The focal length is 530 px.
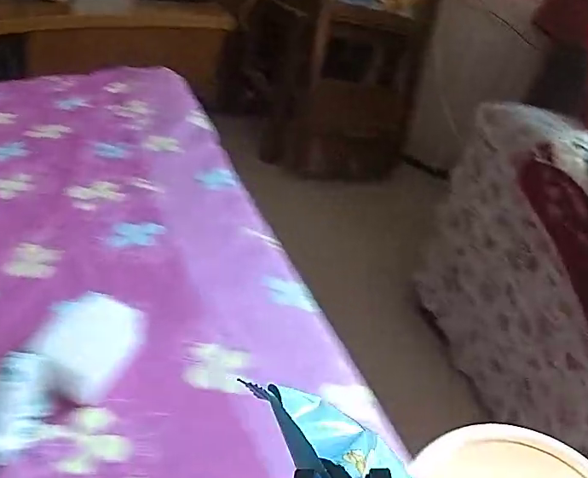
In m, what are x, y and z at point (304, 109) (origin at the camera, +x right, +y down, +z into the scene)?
(0.024, -0.348, 1.373)

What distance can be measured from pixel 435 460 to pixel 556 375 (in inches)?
17.49

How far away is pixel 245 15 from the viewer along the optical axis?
161.7 cm

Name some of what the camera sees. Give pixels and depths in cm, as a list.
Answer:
- bed (12,175): 43.9 cm
- small white box (93,342): 26.6 cm

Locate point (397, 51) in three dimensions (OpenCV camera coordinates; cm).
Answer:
(29.6, -57.7, 149.5)

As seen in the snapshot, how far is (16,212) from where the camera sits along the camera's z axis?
394mm

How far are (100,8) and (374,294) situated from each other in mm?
1038

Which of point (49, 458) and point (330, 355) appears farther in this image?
point (330, 355)

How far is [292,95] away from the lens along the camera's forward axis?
1415 mm

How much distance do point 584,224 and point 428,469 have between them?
0.48 m

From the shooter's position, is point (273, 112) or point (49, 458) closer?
point (49, 458)

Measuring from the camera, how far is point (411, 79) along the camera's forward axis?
1489 mm

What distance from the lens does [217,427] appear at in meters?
0.27

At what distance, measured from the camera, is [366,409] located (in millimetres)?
306

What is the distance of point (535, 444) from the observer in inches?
16.55

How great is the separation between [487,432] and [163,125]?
0.46 meters

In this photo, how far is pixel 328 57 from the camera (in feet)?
4.78

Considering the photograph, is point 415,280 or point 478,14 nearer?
point 415,280
